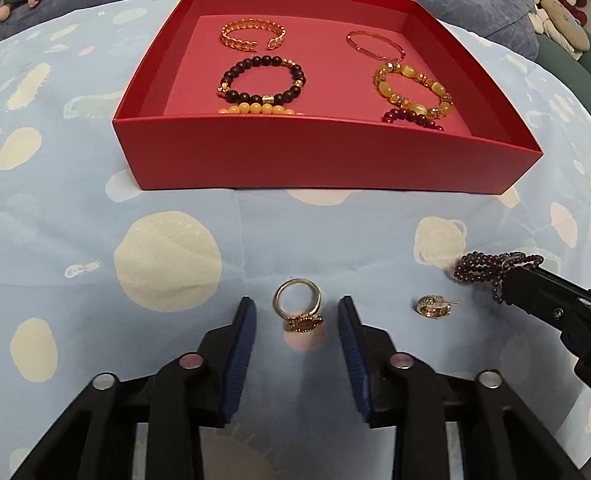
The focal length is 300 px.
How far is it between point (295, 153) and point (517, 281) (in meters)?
0.123

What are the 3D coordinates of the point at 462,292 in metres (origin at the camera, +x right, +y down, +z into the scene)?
(0.090, 0.029, 0.144)

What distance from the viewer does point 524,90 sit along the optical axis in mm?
290

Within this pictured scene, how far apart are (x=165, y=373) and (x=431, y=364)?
11.6cm

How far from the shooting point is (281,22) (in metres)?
0.248

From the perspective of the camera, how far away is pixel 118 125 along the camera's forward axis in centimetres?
10.0

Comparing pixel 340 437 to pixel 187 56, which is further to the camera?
pixel 187 56

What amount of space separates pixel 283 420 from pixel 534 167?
0.928 ft

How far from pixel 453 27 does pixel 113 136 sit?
20.14 inches

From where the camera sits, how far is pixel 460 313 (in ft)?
0.453

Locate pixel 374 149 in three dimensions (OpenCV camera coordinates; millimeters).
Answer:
(37, -42, 132)

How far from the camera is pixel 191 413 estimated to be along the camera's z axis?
6.3 centimetres

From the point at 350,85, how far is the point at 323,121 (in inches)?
4.82

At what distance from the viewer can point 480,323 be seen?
0.137 meters

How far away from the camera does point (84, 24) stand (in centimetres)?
23.5

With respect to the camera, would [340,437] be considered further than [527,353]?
No

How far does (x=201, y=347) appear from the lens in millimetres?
88

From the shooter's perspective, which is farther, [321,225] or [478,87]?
[478,87]

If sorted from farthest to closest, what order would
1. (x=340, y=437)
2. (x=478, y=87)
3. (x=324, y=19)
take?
(x=324, y=19), (x=478, y=87), (x=340, y=437)

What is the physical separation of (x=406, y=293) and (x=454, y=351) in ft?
0.133

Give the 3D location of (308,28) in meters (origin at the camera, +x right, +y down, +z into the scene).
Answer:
(0.014, -0.213, 0.248)

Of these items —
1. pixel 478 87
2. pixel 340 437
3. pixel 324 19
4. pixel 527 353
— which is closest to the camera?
pixel 340 437

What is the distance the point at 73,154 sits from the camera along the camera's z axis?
14.7cm
